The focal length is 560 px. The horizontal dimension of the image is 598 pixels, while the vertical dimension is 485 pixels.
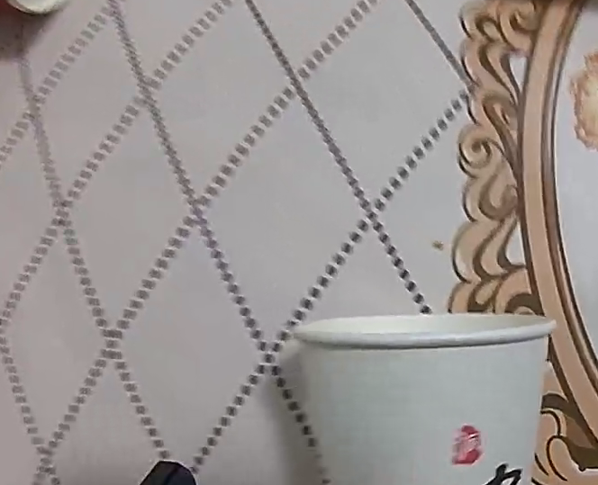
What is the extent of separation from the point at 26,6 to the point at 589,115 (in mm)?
266

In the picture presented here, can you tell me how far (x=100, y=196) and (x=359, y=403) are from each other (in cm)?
15.5

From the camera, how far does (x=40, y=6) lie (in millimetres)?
248

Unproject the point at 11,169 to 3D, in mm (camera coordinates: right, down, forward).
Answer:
(-143, -39, 246)

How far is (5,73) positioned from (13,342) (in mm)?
142

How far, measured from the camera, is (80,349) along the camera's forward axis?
218 millimetres

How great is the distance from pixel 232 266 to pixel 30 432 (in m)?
0.122

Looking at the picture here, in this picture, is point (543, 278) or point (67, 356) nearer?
point (543, 278)

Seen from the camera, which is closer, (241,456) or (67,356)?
(241,456)

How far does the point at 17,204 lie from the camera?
240 millimetres

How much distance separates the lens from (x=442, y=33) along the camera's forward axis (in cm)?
20.7

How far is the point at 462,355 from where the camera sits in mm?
117

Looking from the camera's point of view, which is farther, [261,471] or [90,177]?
[90,177]

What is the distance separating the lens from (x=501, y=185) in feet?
0.624

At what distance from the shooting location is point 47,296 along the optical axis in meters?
0.227

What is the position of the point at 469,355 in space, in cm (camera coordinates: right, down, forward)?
(3.8, 2.5, 11.7)

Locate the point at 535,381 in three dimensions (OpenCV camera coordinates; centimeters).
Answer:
(5.8, 3.4, 12.5)

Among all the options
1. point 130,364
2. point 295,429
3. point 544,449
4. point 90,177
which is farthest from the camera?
point 90,177

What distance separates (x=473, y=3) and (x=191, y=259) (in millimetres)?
154

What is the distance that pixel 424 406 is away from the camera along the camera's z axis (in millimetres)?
119

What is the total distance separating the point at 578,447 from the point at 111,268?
194 mm

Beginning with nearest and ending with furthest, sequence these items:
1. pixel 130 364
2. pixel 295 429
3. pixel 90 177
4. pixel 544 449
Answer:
pixel 544 449, pixel 295 429, pixel 130 364, pixel 90 177

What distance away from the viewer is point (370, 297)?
194 millimetres
